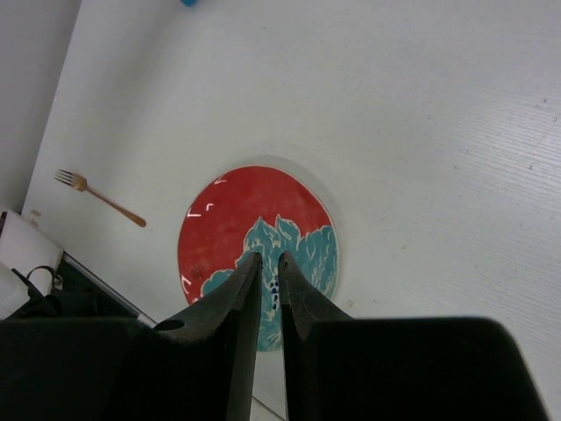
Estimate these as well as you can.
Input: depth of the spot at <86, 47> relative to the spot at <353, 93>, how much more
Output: 215 mm
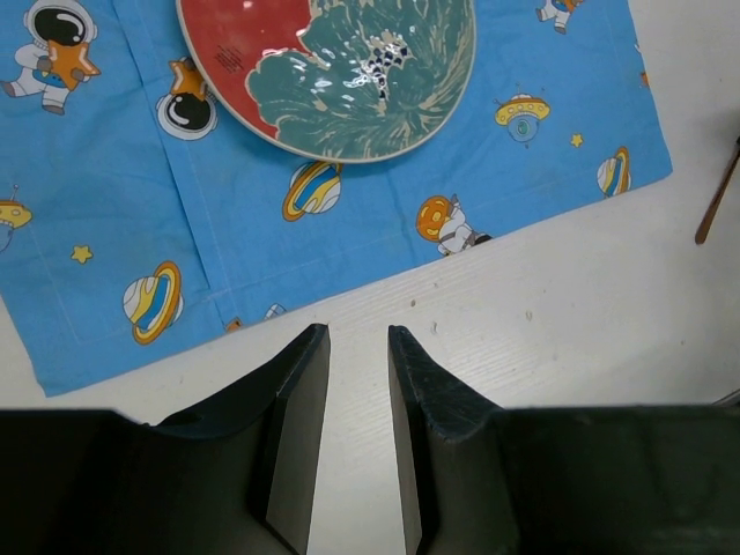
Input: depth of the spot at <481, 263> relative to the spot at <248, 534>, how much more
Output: 311 mm
